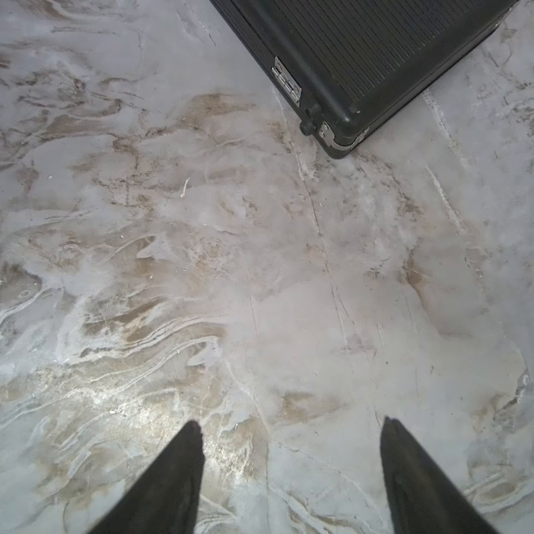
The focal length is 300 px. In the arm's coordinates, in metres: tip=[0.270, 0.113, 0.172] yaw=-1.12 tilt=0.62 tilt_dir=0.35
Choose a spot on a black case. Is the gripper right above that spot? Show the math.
Black case: at (350, 58)
Where the gripper would land: (282, 359)
Offset right in the image ≈ 0.044 m
Offset up in the image ≈ 0.206 m
Image right, in the arm's axes = (cos(yaw), sin(yaw)) = (cos(-1.12), sin(-1.12)) = (0.436, -0.900)
Image up, in the arm's axes = (-sin(yaw), cos(yaw)) = (0.900, 0.436)
Move = offset right × image right + offset up × image up = 0.044 × (0.436, -0.900) + 0.206 × (0.900, 0.436) = (0.205, 0.050) m
New position = tip + move = (0.270, 0.113) + (0.205, 0.050) = (0.475, 0.163) m
Length of the move = √(0.205² + 0.050²) = 0.211 m
Lined up (within 0.02 m)? 0.211 ≥ 0.02, so no
